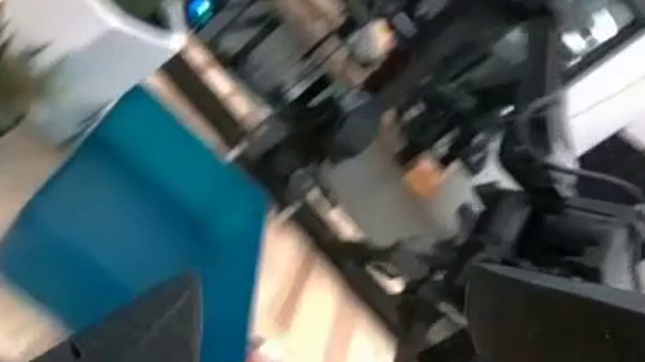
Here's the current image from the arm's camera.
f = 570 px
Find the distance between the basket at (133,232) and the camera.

I'd say 49.7 cm.

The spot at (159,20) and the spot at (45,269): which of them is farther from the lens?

That's the spot at (159,20).

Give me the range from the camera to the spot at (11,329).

Depth: 34.0 cm.

